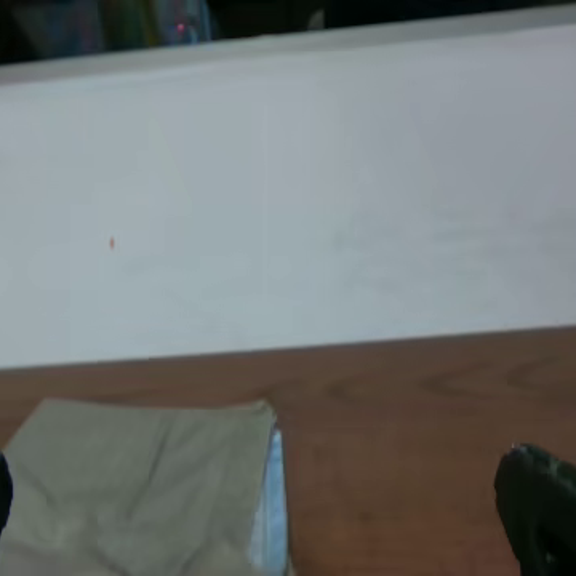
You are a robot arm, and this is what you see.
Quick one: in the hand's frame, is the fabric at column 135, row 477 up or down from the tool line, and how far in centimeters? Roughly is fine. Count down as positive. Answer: 29
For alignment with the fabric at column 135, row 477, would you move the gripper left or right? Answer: left
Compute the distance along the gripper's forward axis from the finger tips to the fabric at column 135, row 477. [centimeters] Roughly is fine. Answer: 28
